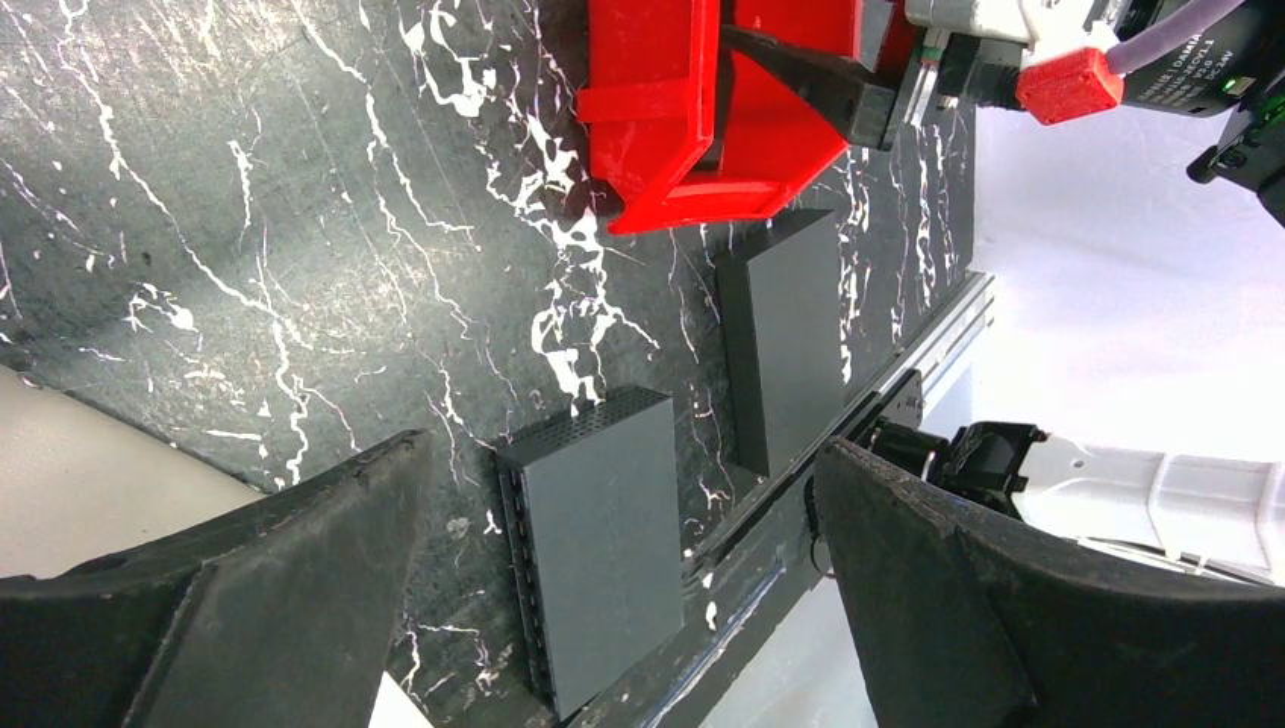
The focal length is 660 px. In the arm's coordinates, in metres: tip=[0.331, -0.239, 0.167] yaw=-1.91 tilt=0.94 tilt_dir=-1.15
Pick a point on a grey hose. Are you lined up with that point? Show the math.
Grey hose: at (1126, 59)
Going straight down, the gripper lands at: (348, 337)
Gap right in the image: about 0.117 m
Gap up in the image: about 0.088 m
Image right, in the arm's axes = (cos(yaw), sin(yaw)) = (cos(-1.91), sin(-1.91)) = (-0.333, -0.943)
Image up, in the arm's axes = (-sin(yaw), cos(yaw)) = (0.943, -0.333)
Move = gap right * image right + gap up * image up = 0.117 * (-0.333, -0.943) + 0.088 * (0.943, -0.333) = (0.044, -0.140) m
Goal = tip + move = (0.331, -0.239) + (0.044, -0.140) = (0.375, -0.379) m
Distance to move = sqrt(0.044^2 + (-0.140)^2) = 0.147 m
Lined up (within 0.02 m)? 0.147 >= 0.02, so no
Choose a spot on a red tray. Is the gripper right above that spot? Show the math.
Red tray: at (653, 37)
Going straight down, the gripper lands at: (348, 337)
Gap right in the image: about 0.113 m
Gap up in the image: about 0.114 m
Image right, in the arm's axes = (cos(yaw), sin(yaw)) = (cos(-1.91), sin(-1.91)) = (-0.333, -0.943)
Image up, in the arm's axes = (-sin(yaw), cos(yaw)) = (0.943, -0.333)
Move = gap right * image right + gap up * image up = 0.113 * (-0.333, -0.943) + 0.114 * (0.943, -0.333) = (0.070, -0.145) m
Goal = tip + move = (0.331, -0.239) + (0.070, -0.145) = (0.401, -0.384) m
Distance to move = sqrt(0.070^2 + (-0.145)^2) = 0.161 m
Lined up (within 0.02 m)? 0.161 >= 0.02, so no
